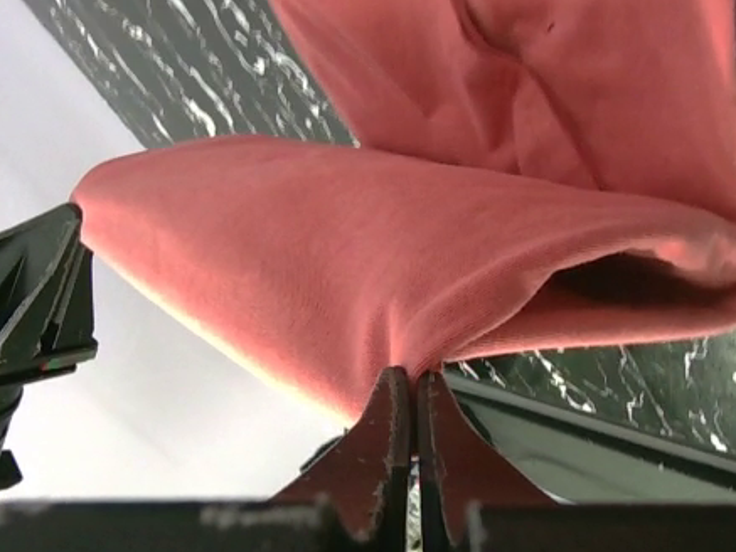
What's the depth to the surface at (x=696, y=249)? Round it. 21 cm
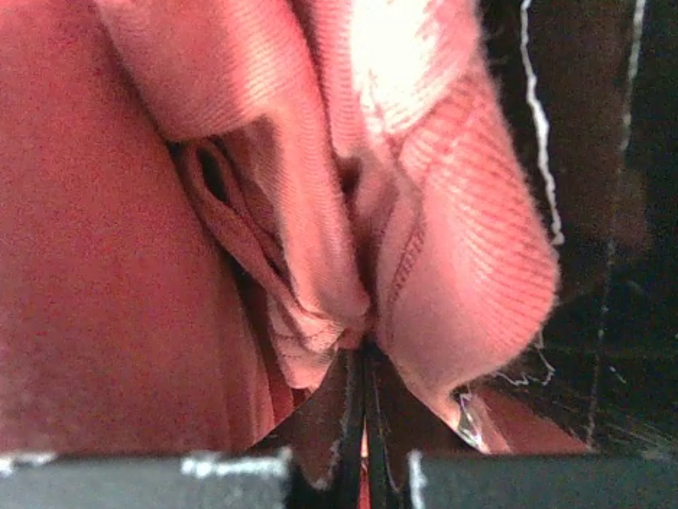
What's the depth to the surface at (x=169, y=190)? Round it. 11 cm
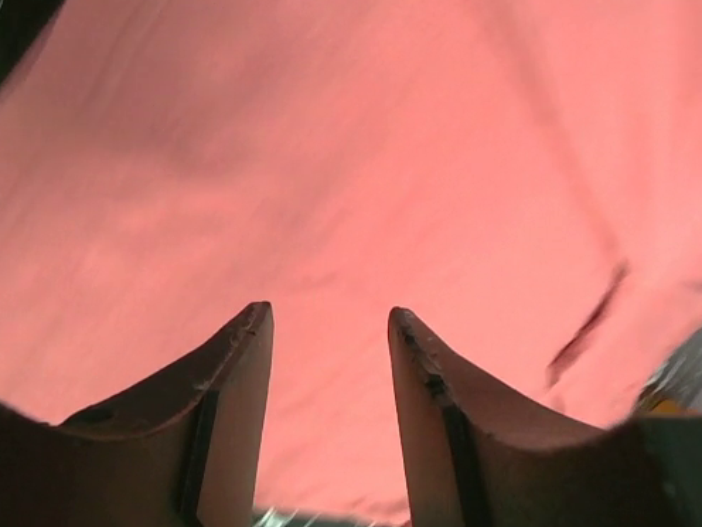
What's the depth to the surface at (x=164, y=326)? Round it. 21 cm
